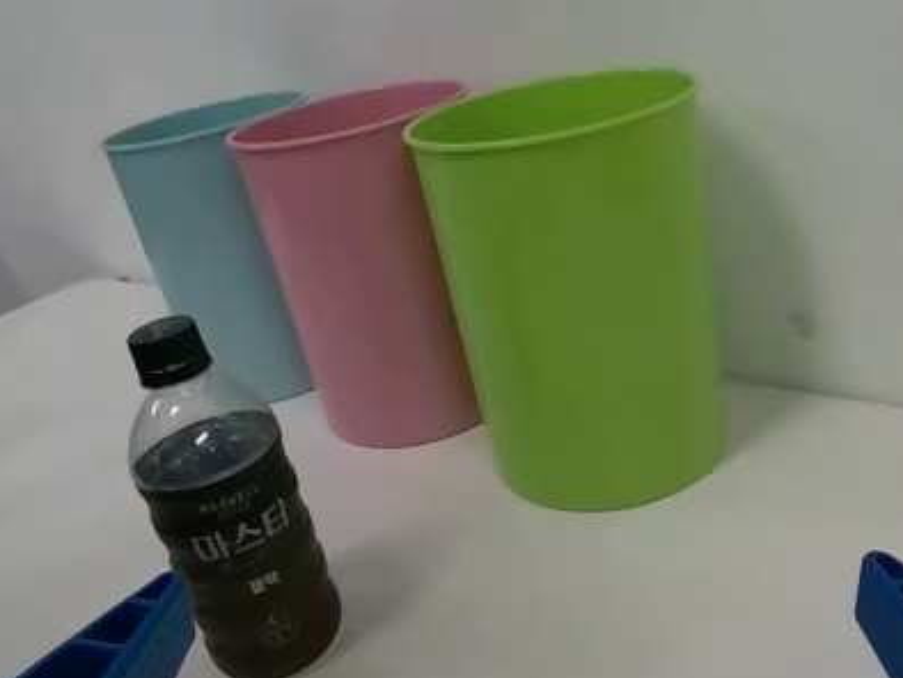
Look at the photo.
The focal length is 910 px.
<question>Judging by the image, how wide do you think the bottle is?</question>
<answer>About 2.6in.</answer>
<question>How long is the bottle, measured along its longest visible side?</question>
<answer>About 7.3in.</answer>
